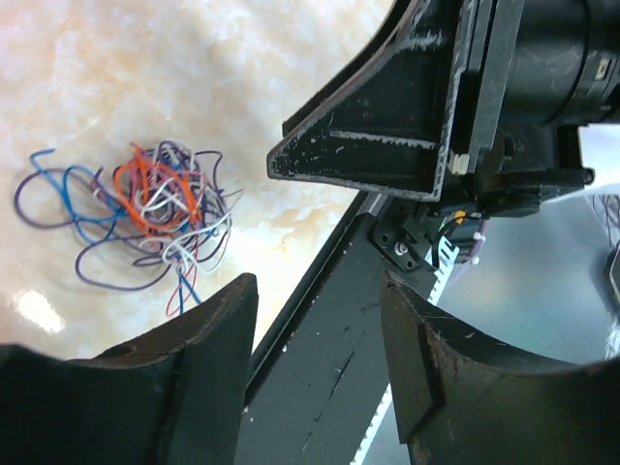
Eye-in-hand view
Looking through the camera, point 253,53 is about 0.318 m away.
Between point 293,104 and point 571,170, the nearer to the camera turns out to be point 571,170.
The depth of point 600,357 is 0.597 m.
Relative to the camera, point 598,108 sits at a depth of 0.166 m.
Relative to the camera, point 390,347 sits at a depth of 0.127 m.
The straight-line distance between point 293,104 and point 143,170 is 0.148 m.
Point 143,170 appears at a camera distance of 0.246 m.
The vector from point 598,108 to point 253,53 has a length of 0.253 m.
